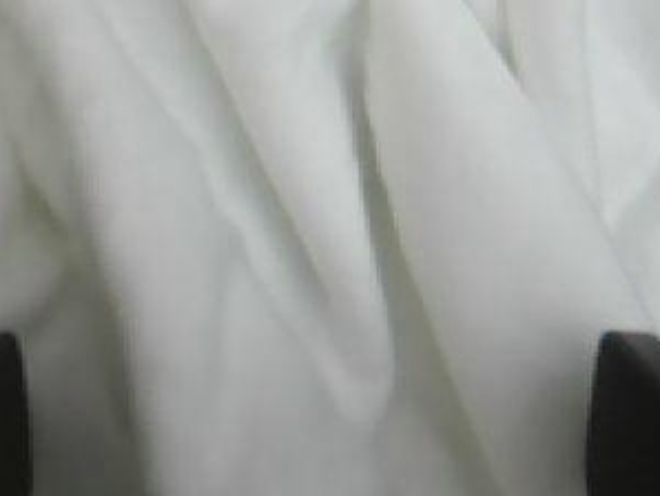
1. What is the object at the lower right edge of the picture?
It is a dark finger that appears to belong to the gripper.
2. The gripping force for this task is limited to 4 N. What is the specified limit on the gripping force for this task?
4 N
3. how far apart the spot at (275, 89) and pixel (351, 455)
4.9cm
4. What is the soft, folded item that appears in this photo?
It is a piece of white or pale grey fabric.
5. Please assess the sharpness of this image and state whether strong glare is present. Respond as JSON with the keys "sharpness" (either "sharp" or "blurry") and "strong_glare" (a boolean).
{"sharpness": "blurry", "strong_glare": false}
